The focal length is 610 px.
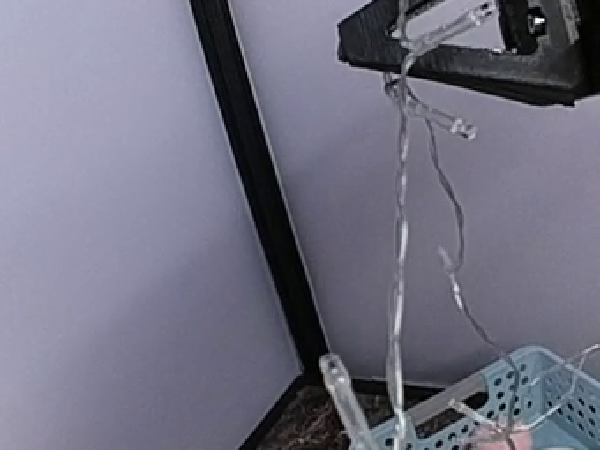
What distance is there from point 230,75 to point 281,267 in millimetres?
240

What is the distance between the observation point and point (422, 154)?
60.2cm

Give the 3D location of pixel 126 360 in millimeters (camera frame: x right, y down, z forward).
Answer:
(-168, 128, 554)

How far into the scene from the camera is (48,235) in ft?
1.610

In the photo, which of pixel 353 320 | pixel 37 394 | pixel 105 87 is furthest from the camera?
pixel 353 320

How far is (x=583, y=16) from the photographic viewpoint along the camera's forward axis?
0.160 meters

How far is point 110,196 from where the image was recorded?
0.547m

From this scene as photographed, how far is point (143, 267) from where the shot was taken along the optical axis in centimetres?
58.0

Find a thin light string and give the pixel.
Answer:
[396,272]

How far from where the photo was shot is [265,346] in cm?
73.5

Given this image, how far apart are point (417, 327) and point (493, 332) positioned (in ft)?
0.310

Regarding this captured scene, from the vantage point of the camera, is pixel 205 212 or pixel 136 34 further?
pixel 205 212

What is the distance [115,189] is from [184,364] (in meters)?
0.196

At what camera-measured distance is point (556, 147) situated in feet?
1.715

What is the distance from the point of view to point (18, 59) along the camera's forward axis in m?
0.462

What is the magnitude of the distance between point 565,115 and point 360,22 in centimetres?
38.4

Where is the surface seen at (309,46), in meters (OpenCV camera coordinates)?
(0.008, -0.185, 0.612)

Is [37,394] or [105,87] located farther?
[105,87]
